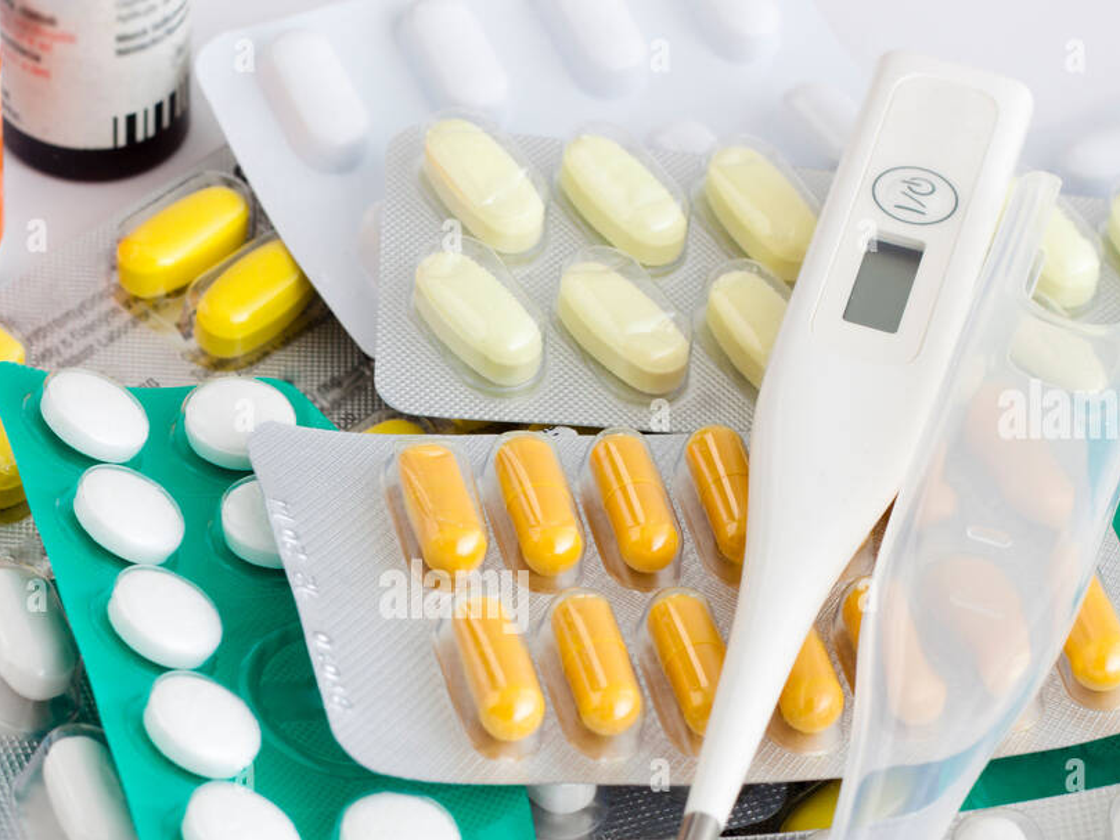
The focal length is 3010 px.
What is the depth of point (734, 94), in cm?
44.9
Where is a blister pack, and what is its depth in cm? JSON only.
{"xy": [582, 606], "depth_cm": 37.1}
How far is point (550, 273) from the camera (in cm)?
42.2
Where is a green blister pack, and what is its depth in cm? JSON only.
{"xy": [278, 770], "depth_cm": 36.0}
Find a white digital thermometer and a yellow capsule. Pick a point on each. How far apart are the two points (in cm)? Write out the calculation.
White digital thermometer: at (850, 382), depth ≈ 38.3 cm
Yellow capsule: at (597, 663), depth ≈ 36.3 cm
Difference across the image ≈ 4.9 cm
Depth difference = 38.3 - 36.3 = 2.0 cm
Straight-line distance = √(difference across the image² + depth difference²) = √(4.9² + 2.0²) = 5.3 cm
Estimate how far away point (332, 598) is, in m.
0.37
